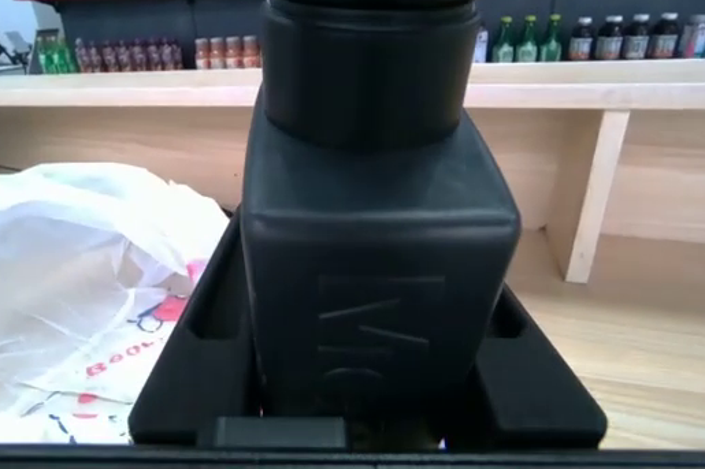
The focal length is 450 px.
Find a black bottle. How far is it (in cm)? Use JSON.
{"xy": [382, 218], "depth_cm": 5.6}
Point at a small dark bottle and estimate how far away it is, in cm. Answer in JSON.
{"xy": [664, 32], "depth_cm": 142.2}
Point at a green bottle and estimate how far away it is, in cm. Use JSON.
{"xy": [504, 51], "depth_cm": 158.5}
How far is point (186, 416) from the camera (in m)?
0.07
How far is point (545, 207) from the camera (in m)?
0.48
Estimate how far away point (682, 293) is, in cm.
38.2
